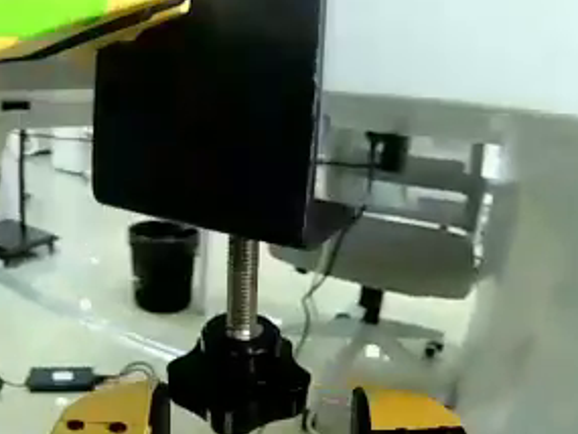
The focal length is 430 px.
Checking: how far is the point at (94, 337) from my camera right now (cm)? ~121.7 cm
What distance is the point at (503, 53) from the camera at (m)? ~0.055 m
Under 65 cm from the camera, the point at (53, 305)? no
